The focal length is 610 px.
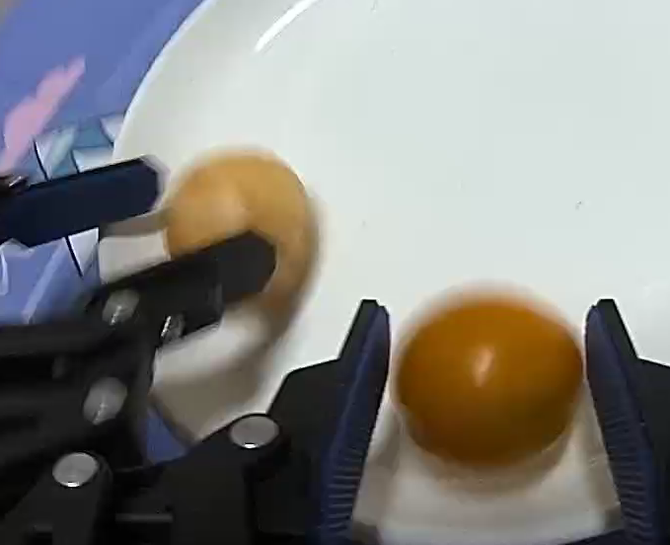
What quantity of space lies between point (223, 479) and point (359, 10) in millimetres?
210

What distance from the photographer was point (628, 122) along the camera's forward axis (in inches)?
6.57

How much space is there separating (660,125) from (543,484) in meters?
0.114

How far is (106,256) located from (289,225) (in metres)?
0.066

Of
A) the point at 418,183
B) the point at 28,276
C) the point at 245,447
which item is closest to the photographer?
the point at 245,447

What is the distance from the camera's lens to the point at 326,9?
23.9cm

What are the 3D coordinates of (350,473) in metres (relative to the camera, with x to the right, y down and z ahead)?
(0.001, 0.030, 0.088)

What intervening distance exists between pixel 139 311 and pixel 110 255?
0.074 meters

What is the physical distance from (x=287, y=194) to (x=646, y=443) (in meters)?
0.117

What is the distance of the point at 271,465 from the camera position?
80 mm

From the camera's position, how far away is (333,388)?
96 millimetres

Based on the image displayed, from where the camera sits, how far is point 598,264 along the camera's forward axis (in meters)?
0.153

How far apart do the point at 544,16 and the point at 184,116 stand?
0.143 m

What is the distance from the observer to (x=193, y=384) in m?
0.165

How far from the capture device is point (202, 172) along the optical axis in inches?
6.75

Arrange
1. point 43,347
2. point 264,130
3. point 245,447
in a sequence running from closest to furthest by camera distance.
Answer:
1. point 245,447
2. point 43,347
3. point 264,130

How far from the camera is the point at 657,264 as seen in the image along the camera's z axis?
14.6 cm

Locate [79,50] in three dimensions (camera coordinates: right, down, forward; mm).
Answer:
(-166, -126, 337)

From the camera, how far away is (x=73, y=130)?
0.974 ft

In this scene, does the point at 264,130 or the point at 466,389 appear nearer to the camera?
the point at 466,389

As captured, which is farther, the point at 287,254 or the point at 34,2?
the point at 34,2

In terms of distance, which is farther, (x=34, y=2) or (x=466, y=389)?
(x=34, y=2)

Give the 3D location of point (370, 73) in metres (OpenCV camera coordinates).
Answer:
(0.012, -0.074, 0.220)
